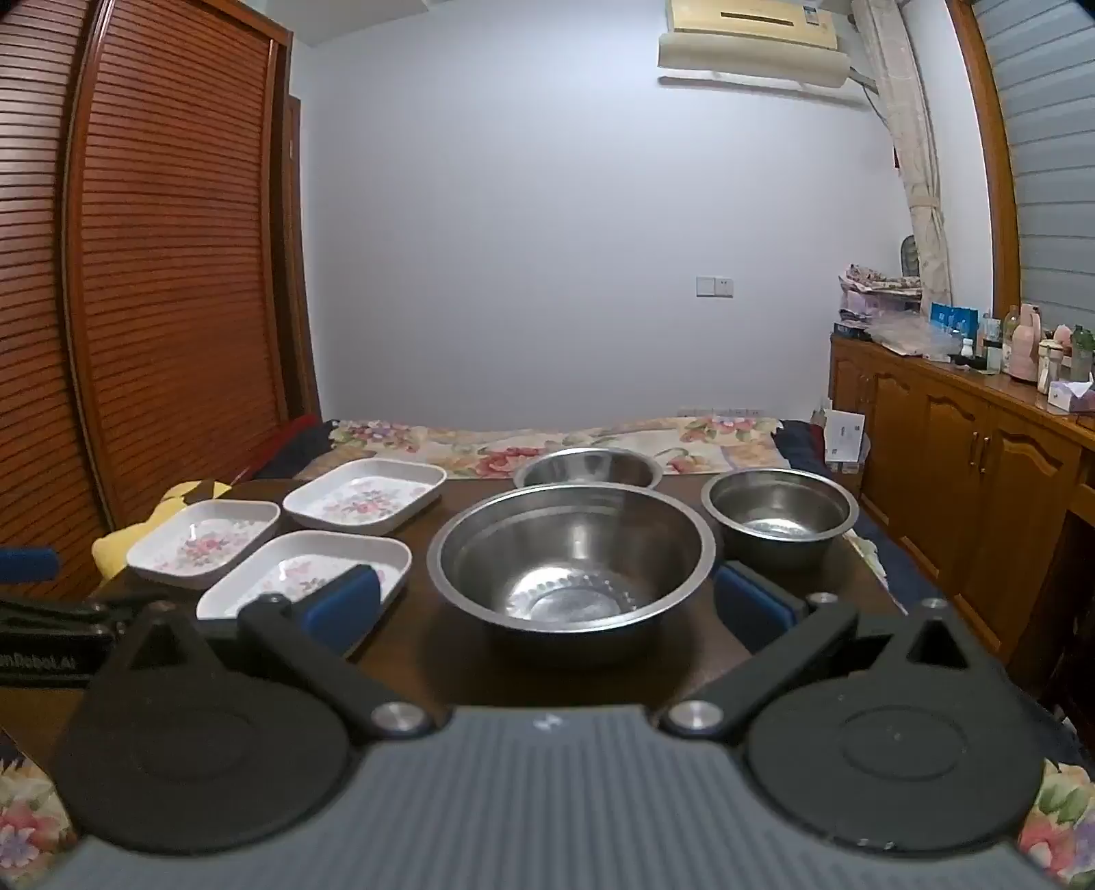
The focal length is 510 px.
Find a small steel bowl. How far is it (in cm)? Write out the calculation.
Position in the image: (572, 465)
Endpoints: (521, 467), (660, 467)
Size in pixels = 660 - 521 = 139 px
Actual size ≈ 13.0 cm
Depth = focal length · actual size / size in pixels = 510 · 13.0 / 139 = 47.7 cm
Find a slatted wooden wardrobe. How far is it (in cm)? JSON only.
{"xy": [150, 295], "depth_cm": 79.7}
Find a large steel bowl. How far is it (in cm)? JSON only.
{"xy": [572, 573], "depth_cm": 35.7}
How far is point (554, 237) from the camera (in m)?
2.075
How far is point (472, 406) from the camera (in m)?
2.349
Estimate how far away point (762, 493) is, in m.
0.412
